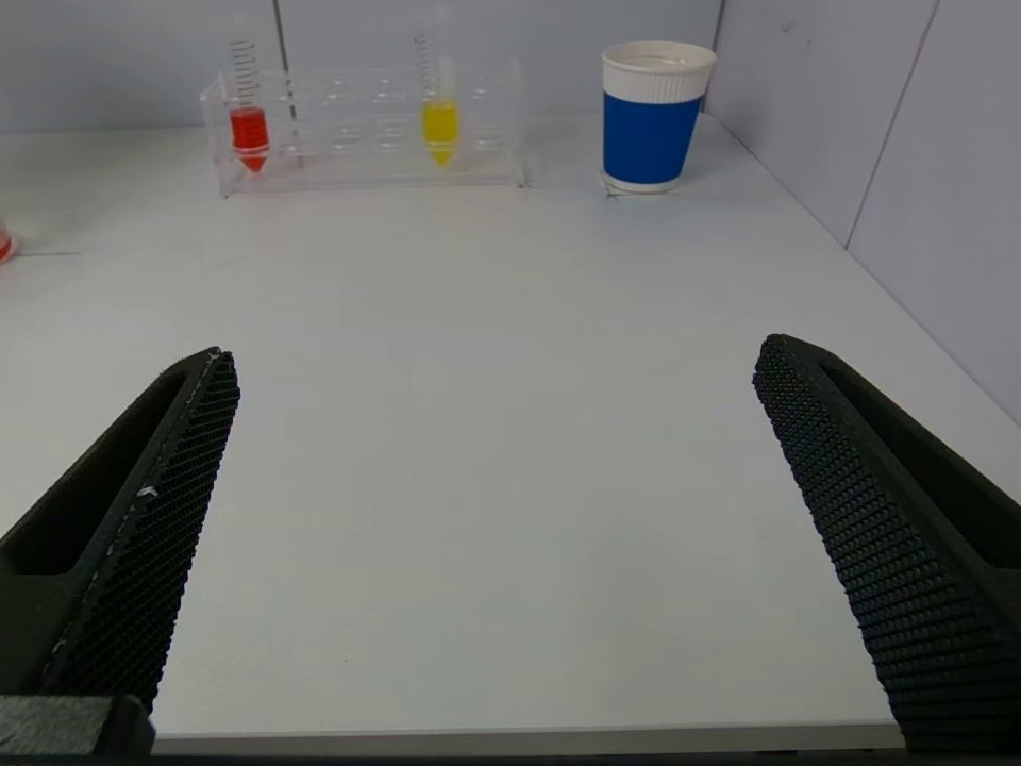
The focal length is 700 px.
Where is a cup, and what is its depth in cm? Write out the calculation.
Pixel: (657, 72)
Edges: (604, 117), (696, 117)
Span in the image = 696 − 604 = 92 px
Actual span ≈ 6.2 cm
Distance from the camera = focal length × actual span / span in the image = 700 × 6.2 / 92 = 47.2 cm
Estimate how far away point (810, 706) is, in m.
0.212
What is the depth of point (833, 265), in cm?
42.6
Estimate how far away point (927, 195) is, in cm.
36.3
